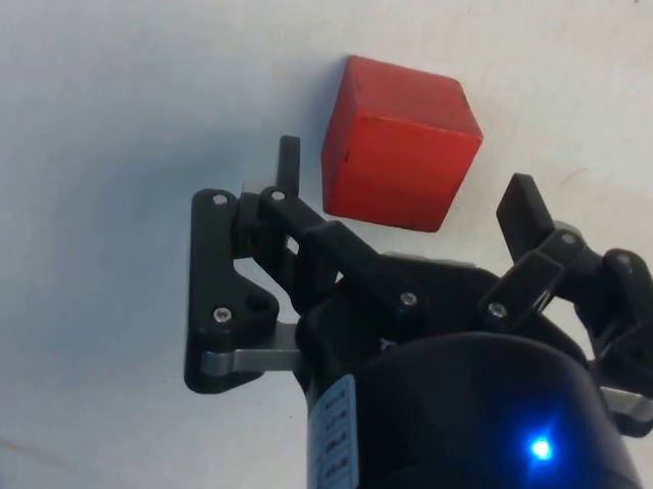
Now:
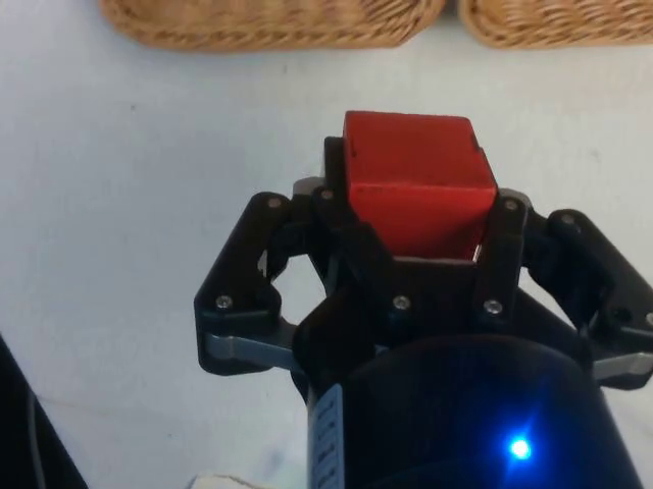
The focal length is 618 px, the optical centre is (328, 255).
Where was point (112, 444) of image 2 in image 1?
out of view
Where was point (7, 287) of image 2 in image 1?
[1, 247]
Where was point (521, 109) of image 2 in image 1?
out of view
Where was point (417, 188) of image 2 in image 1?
moved
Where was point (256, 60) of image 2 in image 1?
out of view
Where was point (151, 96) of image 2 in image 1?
out of view
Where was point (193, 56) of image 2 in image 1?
out of view
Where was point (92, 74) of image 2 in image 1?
out of view
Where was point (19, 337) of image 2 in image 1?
out of view
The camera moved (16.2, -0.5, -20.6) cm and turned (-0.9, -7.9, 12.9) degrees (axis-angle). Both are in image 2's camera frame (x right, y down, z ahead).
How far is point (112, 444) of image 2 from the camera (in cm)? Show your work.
In image 1: out of view, so can't triangulate
Depth by eye ≈ 71.8 cm
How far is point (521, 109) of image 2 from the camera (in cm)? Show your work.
In image 1: out of view, so can't triangulate
Depth by eye ≈ 46.9 cm
